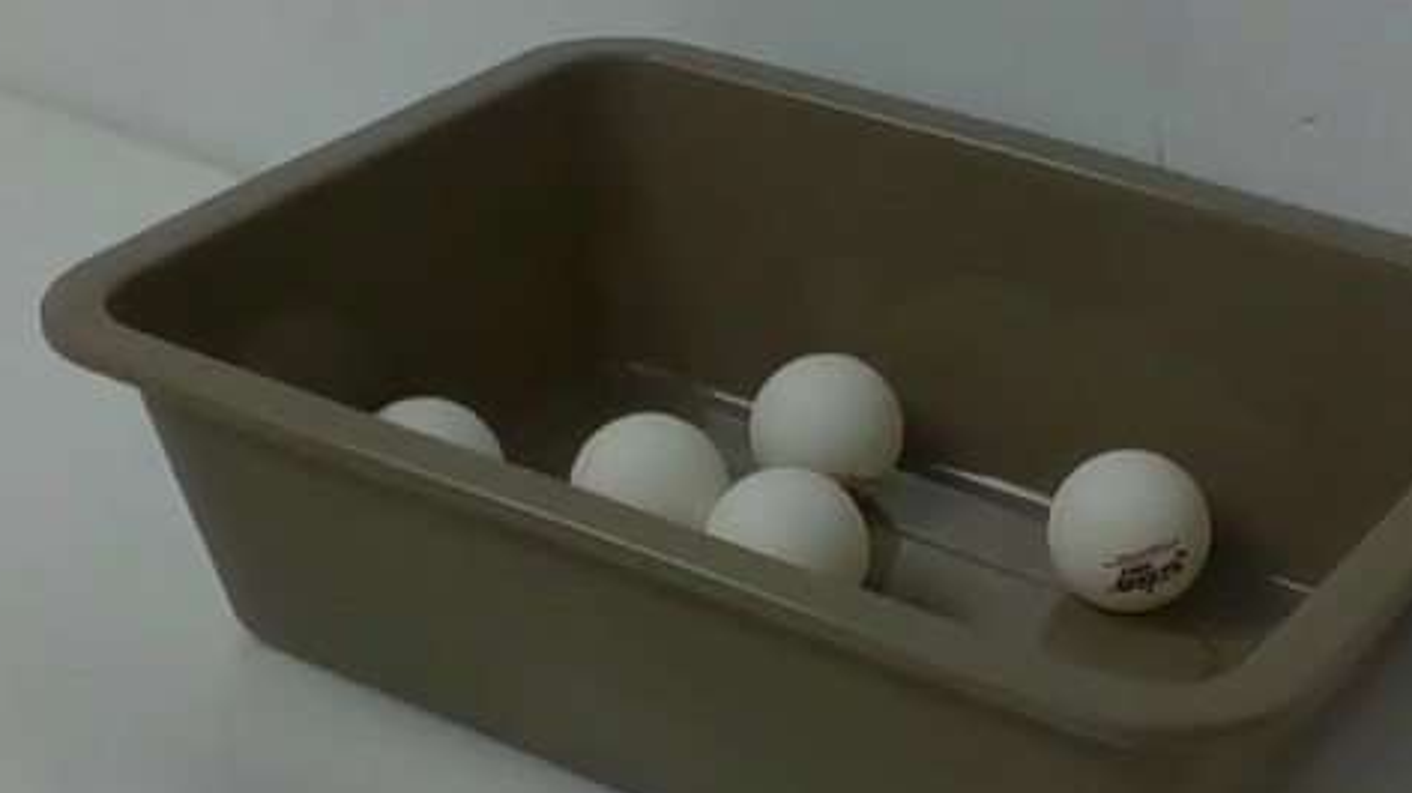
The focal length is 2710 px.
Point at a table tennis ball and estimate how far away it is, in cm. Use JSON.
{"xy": [1129, 537], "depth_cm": 66.1}
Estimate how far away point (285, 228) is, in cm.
67.6
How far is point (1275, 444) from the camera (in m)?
0.692
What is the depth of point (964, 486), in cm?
74.0
